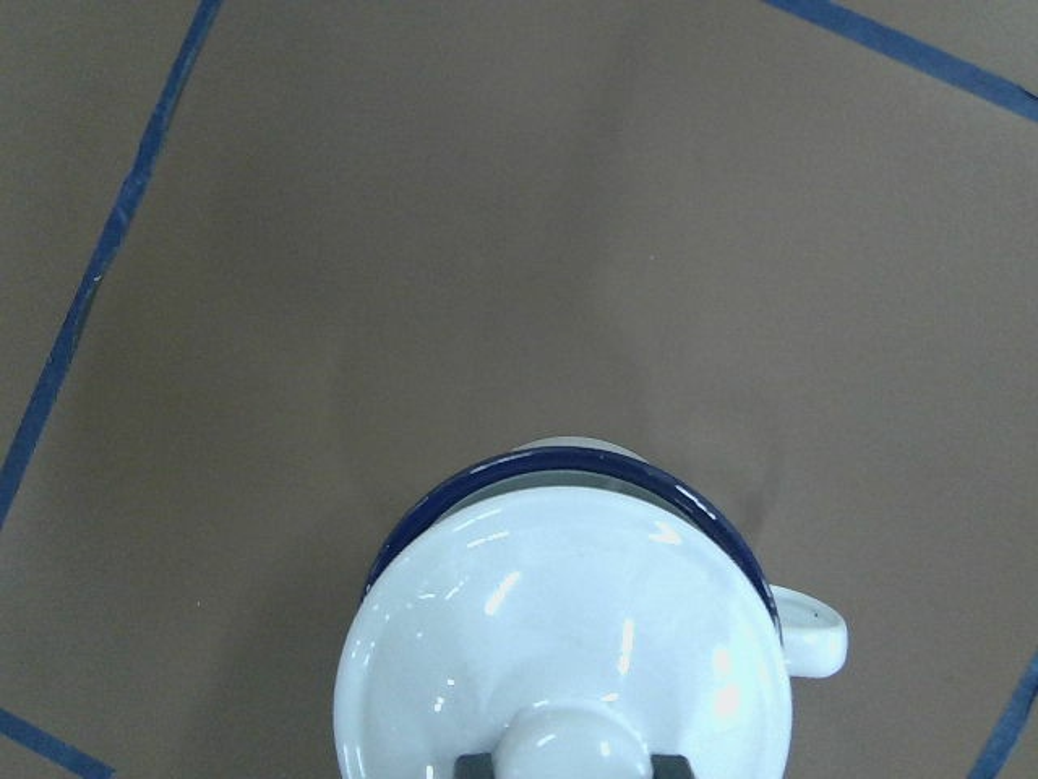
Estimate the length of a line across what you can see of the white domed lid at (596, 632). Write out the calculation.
True size ≈ 8.7 cm
Edge pixels: (349, 632), (776, 632)
Apparent size = 776 - 349 = 427 px
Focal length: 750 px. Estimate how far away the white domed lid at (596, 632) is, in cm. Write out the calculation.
Depth = focal length * true size / apparent size = 750 * 8.7 / 427 = 15.3 cm
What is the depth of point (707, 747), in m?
0.146
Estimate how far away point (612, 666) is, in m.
0.143
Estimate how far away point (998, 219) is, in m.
0.270
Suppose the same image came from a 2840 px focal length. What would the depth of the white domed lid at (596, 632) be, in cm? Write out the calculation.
Depth = focal length * true size / apparent size = 2840 * 8.7 / 427 = 57.9 cm
